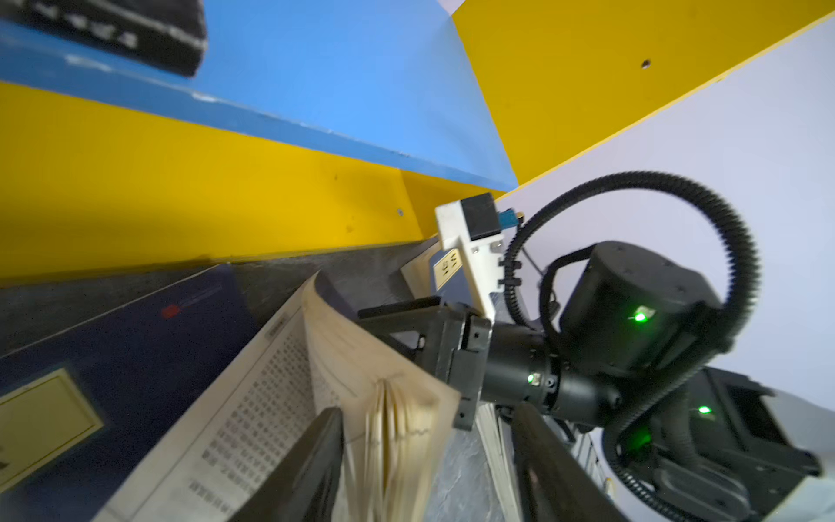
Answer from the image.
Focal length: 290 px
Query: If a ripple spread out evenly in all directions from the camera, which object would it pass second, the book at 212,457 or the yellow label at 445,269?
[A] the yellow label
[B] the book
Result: A
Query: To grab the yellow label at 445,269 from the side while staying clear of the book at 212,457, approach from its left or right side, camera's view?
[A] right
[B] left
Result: A
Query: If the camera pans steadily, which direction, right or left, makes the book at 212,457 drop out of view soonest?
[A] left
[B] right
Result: B
